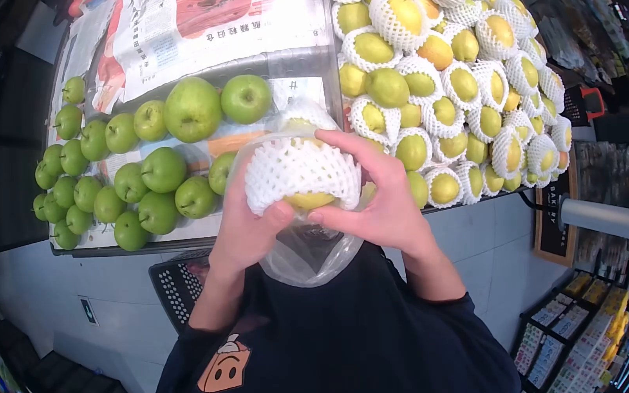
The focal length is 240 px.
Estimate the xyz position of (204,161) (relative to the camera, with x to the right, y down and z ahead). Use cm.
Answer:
(-19.8, -6.3, 40.2)

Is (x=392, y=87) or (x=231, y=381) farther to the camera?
(x=392, y=87)

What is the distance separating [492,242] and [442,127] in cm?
172.8

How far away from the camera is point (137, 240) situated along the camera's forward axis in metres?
0.361

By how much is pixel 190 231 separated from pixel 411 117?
1.488 ft

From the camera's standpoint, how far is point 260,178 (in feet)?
0.591

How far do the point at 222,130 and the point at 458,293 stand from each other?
18.38 inches

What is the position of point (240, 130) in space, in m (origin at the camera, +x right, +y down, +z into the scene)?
(-0.127, -0.114, 0.394)

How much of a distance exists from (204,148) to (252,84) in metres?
0.151

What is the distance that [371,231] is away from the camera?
0.219 meters

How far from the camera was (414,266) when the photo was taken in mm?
273

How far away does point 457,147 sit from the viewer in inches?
15.25

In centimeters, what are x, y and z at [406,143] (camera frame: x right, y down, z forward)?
(15.6, -9.0, 38.6)

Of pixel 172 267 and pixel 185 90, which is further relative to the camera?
pixel 172 267

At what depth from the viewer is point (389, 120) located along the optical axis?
355 mm

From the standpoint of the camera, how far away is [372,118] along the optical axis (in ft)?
1.184

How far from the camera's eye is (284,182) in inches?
6.98

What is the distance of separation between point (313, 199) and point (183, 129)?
248 mm

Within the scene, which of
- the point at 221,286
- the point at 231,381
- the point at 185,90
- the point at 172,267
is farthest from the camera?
the point at 172,267

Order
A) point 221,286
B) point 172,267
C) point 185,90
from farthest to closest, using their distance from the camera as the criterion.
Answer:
point 172,267 → point 185,90 → point 221,286

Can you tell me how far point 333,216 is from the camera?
0.214 metres

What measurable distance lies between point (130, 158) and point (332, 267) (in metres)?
0.432
